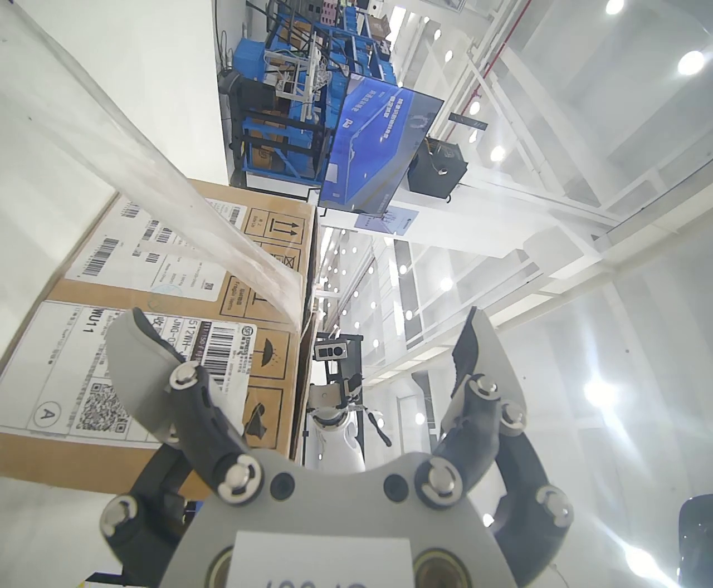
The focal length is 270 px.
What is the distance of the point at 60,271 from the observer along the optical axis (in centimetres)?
16.0

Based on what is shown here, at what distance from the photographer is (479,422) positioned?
0.232 feet

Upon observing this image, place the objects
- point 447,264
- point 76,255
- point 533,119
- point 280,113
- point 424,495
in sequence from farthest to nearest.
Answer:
point 447,264 → point 533,119 → point 280,113 → point 76,255 → point 424,495

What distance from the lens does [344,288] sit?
623.8 centimetres

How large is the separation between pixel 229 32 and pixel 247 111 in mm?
674

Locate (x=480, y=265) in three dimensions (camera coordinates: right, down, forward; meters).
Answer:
(2.477, -0.596, 4.678)

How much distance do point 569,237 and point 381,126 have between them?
2.961 metres

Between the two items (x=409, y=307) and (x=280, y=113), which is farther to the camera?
(x=409, y=307)

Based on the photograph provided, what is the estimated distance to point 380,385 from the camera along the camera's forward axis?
622.2cm

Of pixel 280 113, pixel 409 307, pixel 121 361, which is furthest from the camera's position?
pixel 409 307

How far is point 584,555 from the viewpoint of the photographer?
2.962m

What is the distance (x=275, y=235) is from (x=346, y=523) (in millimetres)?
207

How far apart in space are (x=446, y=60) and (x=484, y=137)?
1581 millimetres

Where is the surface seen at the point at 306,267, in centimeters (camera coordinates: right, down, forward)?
(-2.8, -2.5, 21.5)

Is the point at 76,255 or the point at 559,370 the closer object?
the point at 76,255

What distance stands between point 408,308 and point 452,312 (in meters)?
0.944

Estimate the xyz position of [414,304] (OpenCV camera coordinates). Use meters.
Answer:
(1.542, 0.125, 5.608)

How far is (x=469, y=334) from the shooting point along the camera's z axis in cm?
11.3

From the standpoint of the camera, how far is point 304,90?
2.602m

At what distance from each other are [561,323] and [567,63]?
11.803 feet

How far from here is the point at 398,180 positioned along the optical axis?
2.852 meters

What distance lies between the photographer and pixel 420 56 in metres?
4.788

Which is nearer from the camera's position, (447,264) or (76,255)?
(76,255)
